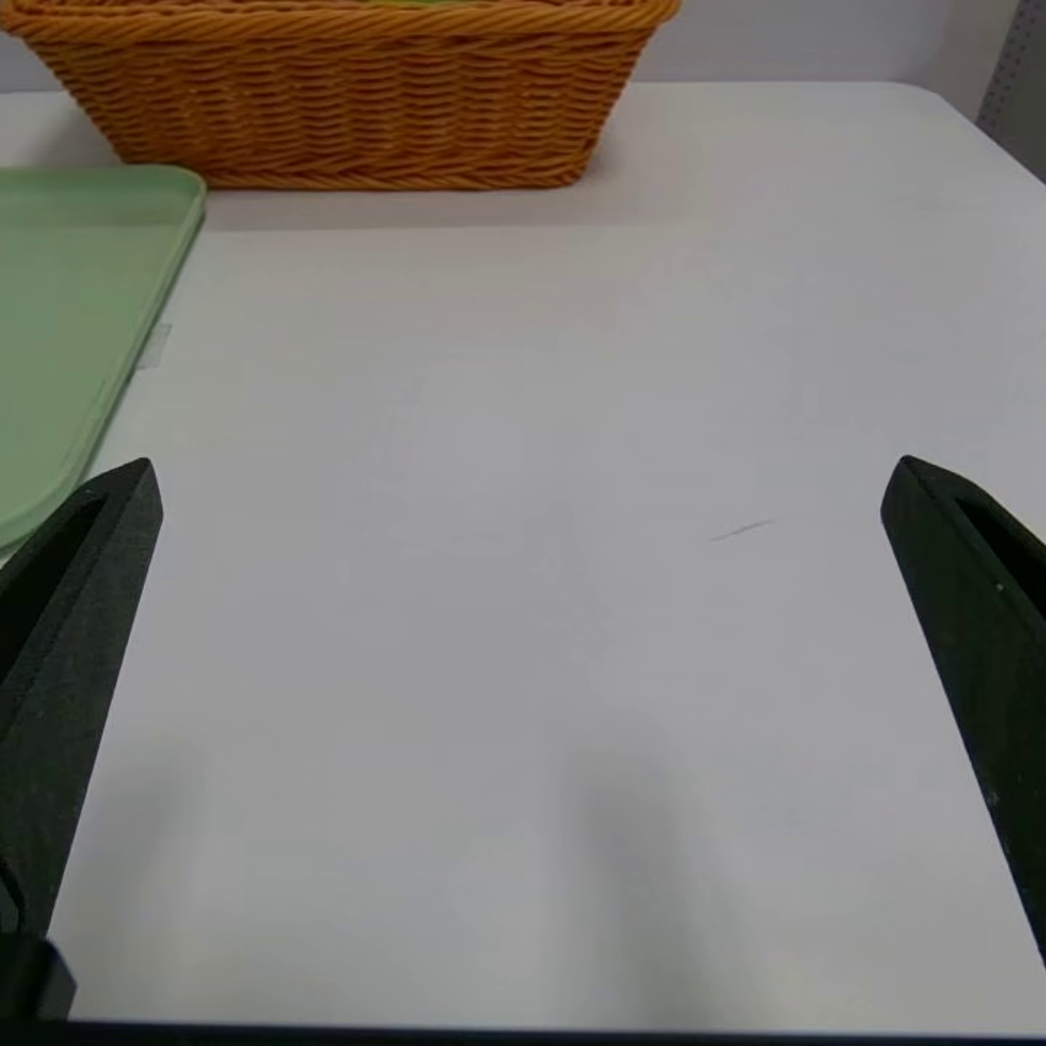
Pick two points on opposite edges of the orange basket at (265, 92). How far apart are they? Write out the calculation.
Real size: about 24.4 cm
Opposite edges: (71, 94), (619, 94)
Size in pixels = 619 - 71 = 548 px
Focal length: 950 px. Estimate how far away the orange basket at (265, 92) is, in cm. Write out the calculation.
Depth = focal length * real size / size in pixels = 950 * 24.4 / 548 = 42.3 cm
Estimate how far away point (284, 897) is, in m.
0.19
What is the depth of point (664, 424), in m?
0.31
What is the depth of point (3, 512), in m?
0.28
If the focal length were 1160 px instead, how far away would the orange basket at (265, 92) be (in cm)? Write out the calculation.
Depth = focal length * real size / size in pixels = 1160 * 24.4 / 548 = 51.6 cm
